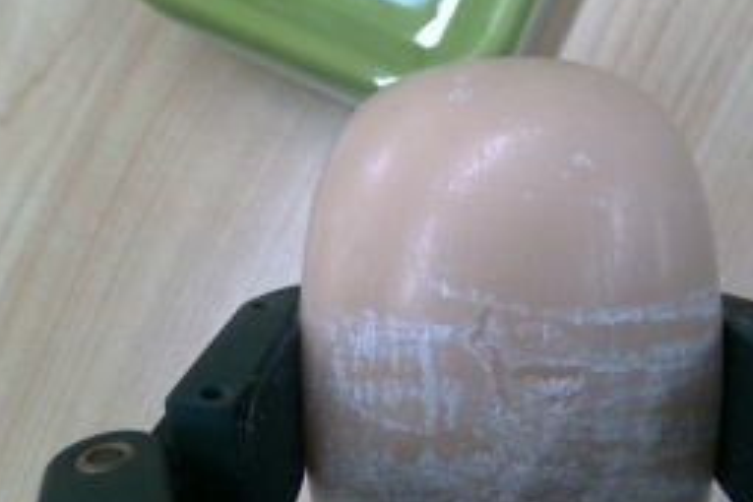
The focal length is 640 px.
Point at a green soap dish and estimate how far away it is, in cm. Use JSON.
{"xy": [352, 25], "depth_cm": 12.8}
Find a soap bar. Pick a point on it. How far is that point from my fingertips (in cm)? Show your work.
Where the fingertips would meet: pixel (494, 336), depth ≈ 11.2 cm
Soap bar: pixel (509, 314), depth ≈ 6.5 cm
Ahead = object depth - fingertip depth = 6.5 - 11.2 = -4.7 cm
Right of the fingertips ≈ -0.3 cm
Down from the fingertips ≈ -0.3 cm
Total distance = sqrt(ahead^2 + right^2 + down^2) = sqrt((-4.7)^2 + (-0.3)^2 + (-0.3)^2) = 4.7 cm
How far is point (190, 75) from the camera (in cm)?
16.7
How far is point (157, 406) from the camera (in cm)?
18.1
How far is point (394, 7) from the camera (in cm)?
12.8
